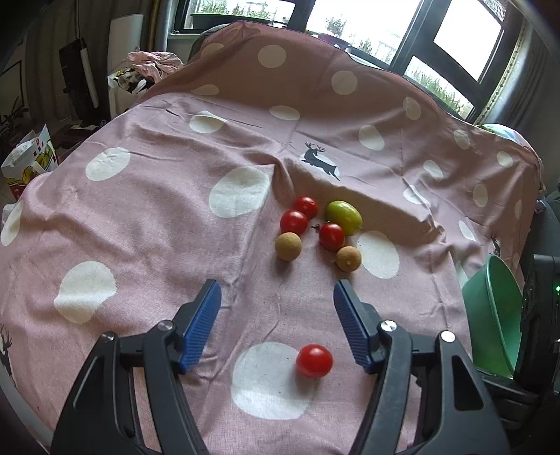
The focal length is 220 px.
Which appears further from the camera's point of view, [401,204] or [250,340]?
[401,204]

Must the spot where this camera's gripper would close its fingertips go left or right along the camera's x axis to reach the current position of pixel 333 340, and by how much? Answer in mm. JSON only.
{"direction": "right", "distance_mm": 46}

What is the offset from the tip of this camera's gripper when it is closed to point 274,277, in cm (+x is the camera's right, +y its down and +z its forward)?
(-0.6, 0.9, 6.0)

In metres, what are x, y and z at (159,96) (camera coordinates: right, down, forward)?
(-0.268, -0.292, 0.350)

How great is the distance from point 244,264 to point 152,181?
15.1cm

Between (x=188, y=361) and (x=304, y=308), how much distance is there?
12.5cm

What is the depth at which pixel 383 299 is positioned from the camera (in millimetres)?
203

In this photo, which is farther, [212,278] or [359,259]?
[359,259]

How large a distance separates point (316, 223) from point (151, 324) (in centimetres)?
19.7

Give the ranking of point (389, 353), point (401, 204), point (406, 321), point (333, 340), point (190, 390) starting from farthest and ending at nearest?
point (401, 204)
point (406, 321)
point (333, 340)
point (190, 390)
point (389, 353)

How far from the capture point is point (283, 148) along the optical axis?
0.285 meters

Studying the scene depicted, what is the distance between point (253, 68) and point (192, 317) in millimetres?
531

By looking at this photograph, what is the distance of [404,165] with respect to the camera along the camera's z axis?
0.400m

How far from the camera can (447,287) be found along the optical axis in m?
0.209

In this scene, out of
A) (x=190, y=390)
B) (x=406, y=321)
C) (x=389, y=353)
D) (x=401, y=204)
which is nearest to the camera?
(x=389, y=353)

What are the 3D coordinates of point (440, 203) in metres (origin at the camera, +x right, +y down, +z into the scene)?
(0.357, -0.058, 0.382)

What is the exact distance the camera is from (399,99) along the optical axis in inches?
16.36

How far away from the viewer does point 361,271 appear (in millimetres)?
220

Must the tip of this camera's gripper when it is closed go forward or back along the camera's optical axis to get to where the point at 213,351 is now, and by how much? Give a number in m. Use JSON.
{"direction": "back", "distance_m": 0.021}

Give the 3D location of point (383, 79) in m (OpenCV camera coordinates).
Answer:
(0.262, -0.382, 0.405)

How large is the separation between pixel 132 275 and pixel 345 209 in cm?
22.3

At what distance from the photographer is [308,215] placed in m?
0.232

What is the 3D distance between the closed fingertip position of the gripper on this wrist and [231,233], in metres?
0.069

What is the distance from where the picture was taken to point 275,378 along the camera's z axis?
134mm

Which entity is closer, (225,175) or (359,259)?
(359,259)

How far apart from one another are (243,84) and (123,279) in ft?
1.556

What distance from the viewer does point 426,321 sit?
7.30 inches
